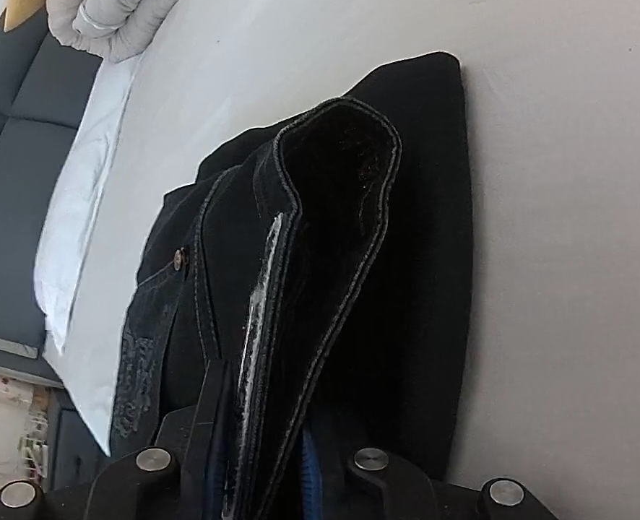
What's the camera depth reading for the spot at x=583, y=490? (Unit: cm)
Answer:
8.6 cm.
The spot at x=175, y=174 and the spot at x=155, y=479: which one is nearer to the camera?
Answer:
The spot at x=155, y=479.
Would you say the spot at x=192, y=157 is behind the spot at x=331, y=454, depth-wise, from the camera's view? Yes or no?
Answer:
Yes.
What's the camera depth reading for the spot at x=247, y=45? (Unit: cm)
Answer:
36.4 cm.
